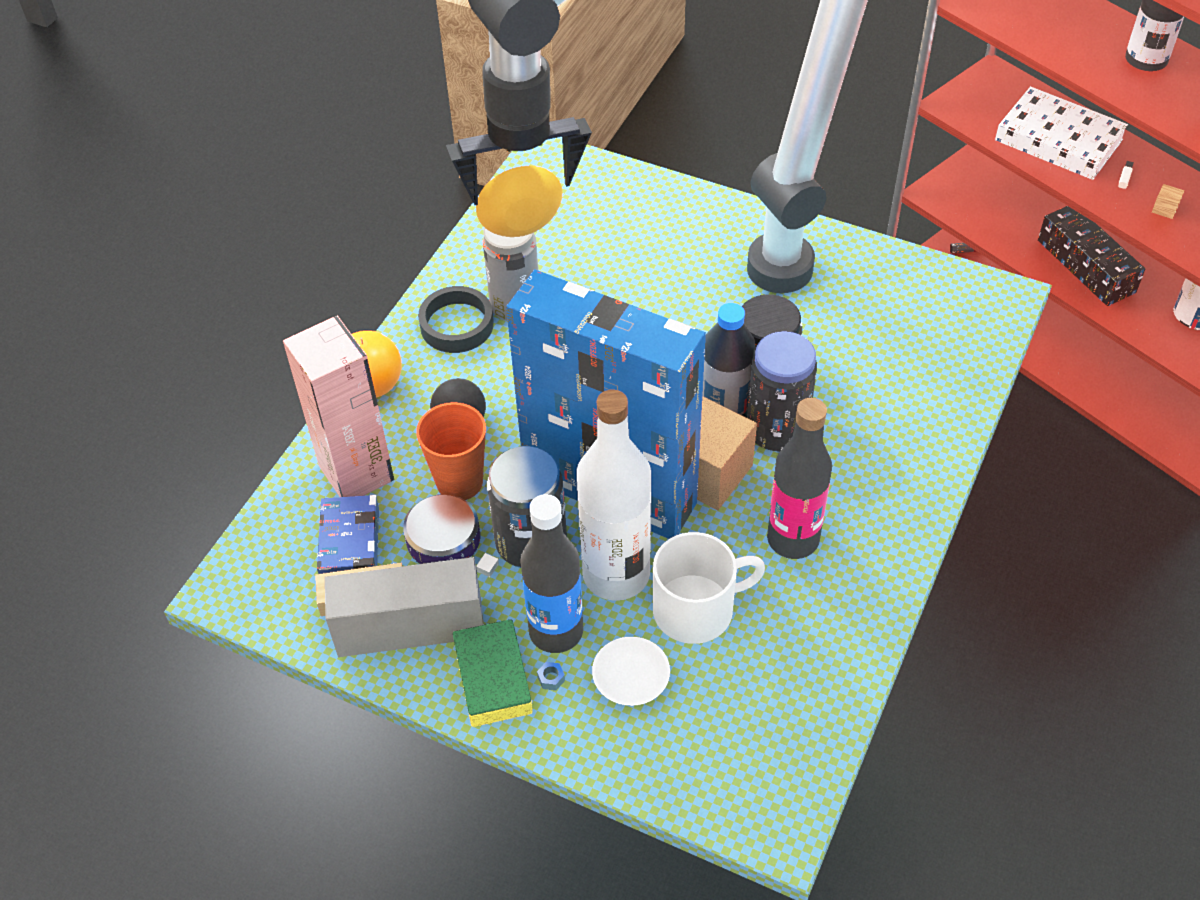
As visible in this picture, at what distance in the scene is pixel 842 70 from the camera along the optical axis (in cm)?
168.2

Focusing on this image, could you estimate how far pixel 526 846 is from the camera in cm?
233.6

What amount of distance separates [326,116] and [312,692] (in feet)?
4.93

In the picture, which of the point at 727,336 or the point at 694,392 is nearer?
the point at 694,392

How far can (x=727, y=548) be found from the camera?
5.176ft

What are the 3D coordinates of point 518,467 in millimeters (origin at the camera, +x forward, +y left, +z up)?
(1592, 88, -19)

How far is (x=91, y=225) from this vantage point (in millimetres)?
3220

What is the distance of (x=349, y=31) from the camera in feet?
11.87

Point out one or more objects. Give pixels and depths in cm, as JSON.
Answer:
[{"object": "cup", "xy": [452, 438], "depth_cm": 172.5}, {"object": "block", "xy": [487, 565], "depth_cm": 166.0}]

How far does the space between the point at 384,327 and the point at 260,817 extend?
927 mm

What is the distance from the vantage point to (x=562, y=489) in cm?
159.9

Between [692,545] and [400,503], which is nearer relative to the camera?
[692,545]

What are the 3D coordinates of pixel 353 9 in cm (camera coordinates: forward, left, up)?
(367.1, 61.2, 109.3)

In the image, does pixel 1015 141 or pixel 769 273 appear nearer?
pixel 769 273

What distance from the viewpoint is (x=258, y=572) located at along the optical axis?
1673 millimetres

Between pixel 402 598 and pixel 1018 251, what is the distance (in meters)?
1.67

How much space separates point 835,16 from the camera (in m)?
1.63

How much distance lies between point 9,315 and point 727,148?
1.58m
